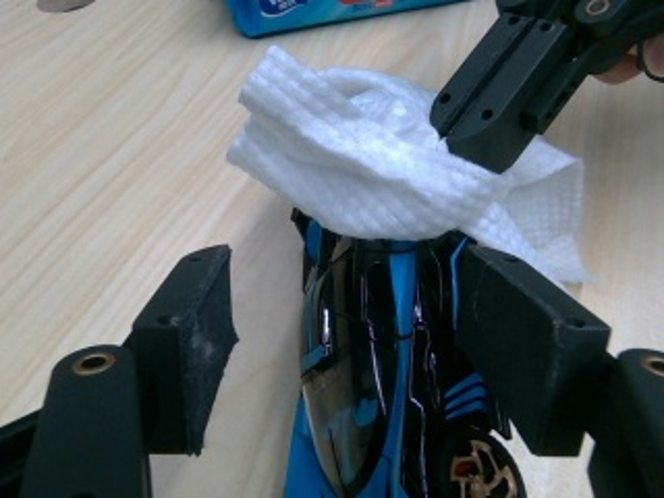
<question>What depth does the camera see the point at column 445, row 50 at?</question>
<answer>Its depth is about 28.4 cm.</answer>
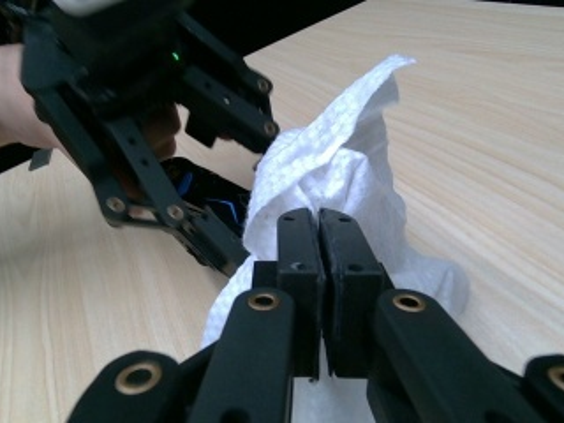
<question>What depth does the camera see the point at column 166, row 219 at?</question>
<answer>Its depth is about 15.1 cm.</answer>
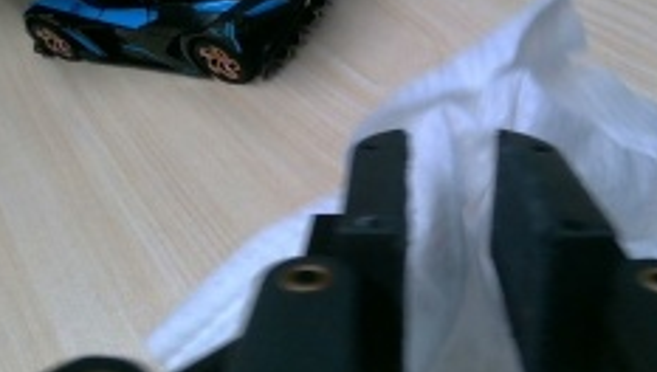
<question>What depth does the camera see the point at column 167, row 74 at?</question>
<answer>Its depth is about 24.6 cm.</answer>
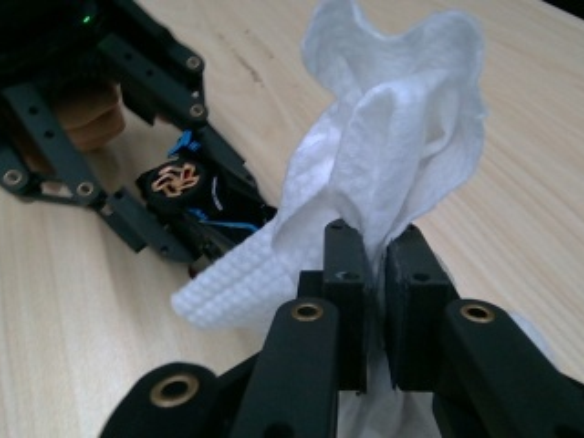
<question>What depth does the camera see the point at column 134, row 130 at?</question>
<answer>Its depth is about 27.3 cm.</answer>
